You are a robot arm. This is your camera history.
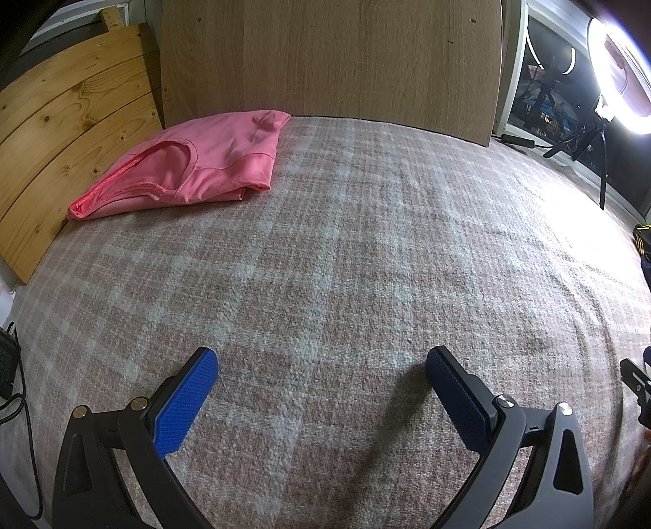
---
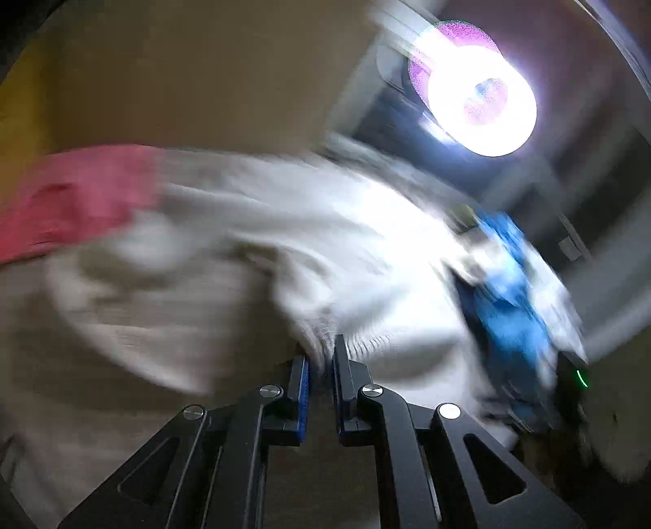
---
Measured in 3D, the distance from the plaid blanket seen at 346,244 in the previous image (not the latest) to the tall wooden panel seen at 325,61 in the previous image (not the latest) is 0.293 metres.
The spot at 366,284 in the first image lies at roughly 0.146 metres from the camera.
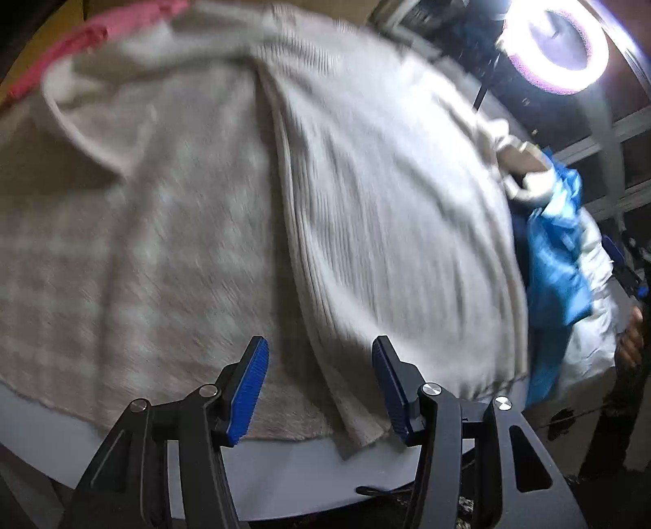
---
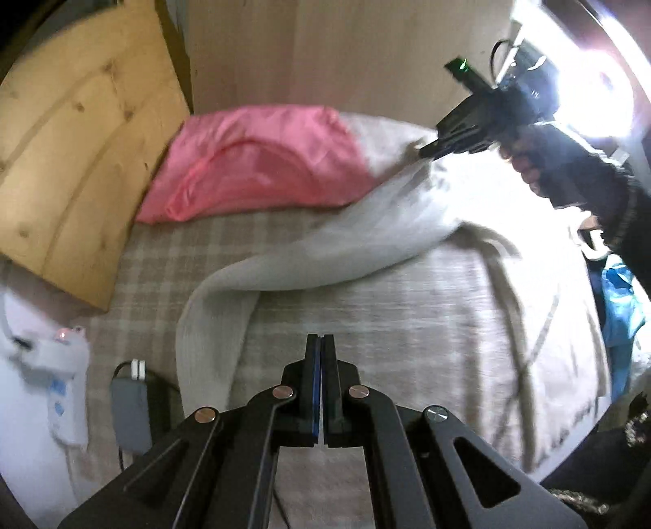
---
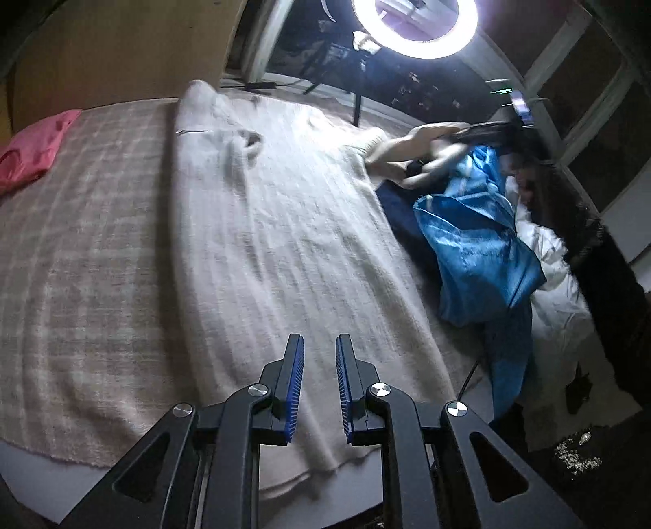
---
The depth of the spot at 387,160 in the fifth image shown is 0.382 metres.
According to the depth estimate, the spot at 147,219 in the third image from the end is 0.145 metres from the camera.
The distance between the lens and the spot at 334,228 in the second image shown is 0.342 metres.
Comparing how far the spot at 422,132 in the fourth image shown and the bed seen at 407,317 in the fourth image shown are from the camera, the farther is the spot at 422,132 in the fourth image shown.
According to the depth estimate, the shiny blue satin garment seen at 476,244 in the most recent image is 0.257 metres from the camera.
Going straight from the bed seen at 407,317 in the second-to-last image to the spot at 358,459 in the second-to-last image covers 0.137 metres.
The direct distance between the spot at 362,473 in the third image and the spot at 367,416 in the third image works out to 0.060 metres.
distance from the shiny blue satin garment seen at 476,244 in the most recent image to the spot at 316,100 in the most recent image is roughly 0.468 metres
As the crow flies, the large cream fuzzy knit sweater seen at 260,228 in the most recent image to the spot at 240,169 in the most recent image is 0.098 metres.
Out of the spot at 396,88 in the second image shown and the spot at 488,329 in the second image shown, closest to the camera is the spot at 488,329 in the second image shown.
